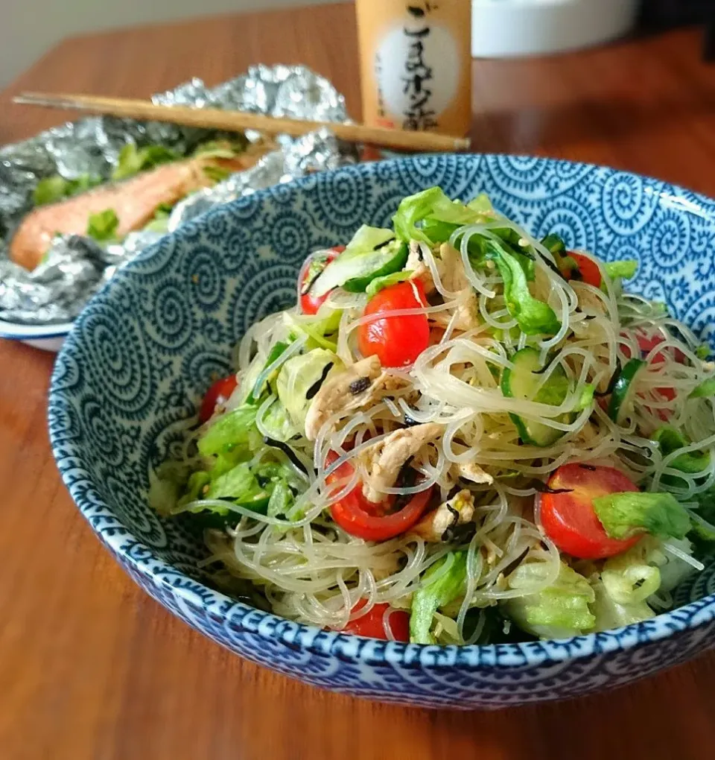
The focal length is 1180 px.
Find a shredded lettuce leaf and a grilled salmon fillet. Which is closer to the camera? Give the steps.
Shredded lettuce leaf: at (642, 515), depth ≈ 30.9 cm
Grilled salmon fillet: at (121, 200), depth ≈ 56.9 cm
Depths: 30.9 < 56.9
Closer: shredded lettuce leaf
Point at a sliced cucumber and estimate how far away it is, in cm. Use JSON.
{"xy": [529, 392], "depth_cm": 32.8}
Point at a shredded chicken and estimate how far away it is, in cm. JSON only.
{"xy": [349, 392], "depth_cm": 33.5}
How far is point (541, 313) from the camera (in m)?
0.325
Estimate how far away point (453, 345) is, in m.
0.334
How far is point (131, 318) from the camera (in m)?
0.377
